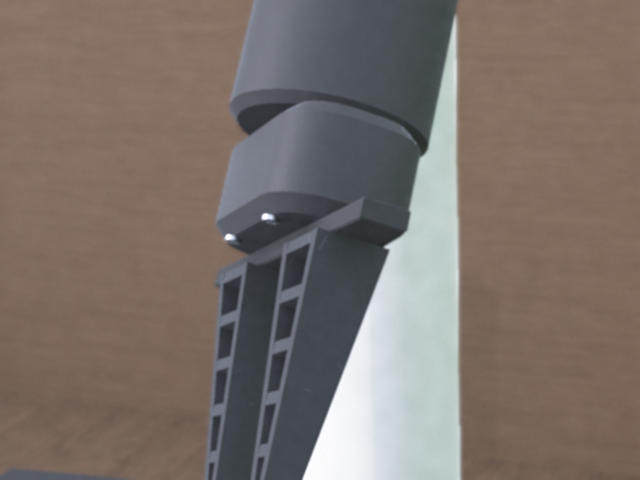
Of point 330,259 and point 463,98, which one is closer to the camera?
point 330,259

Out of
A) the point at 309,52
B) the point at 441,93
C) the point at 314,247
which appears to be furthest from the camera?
the point at 441,93

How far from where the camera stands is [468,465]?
4128 millimetres

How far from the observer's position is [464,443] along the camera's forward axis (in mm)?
4213

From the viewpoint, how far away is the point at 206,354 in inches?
178.54

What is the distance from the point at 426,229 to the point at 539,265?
3.355 m

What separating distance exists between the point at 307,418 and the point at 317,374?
0.46 inches

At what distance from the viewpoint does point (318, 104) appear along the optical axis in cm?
42.8

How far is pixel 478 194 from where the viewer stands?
4.062 m

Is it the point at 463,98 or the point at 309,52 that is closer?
the point at 309,52

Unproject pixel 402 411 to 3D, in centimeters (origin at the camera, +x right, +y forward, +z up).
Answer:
(3.8, 72.6, -7.9)

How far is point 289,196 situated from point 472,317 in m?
3.743

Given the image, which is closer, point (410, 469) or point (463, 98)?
point (410, 469)

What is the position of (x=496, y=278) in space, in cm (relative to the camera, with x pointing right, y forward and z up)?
(45.8, 408.3, -10.0)

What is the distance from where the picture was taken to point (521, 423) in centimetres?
412.7

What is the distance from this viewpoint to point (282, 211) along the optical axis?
1.391ft

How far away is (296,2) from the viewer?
17.44 inches

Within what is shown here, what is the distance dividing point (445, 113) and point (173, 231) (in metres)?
3.834

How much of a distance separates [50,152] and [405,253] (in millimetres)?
4044

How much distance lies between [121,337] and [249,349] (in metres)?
4.248

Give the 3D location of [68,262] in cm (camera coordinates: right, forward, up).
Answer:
(-75.1, 469.7, -6.7)

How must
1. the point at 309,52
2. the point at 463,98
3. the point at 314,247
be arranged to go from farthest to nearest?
the point at 463,98, the point at 309,52, the point at 314,247

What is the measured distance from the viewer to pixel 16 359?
15.933 feet
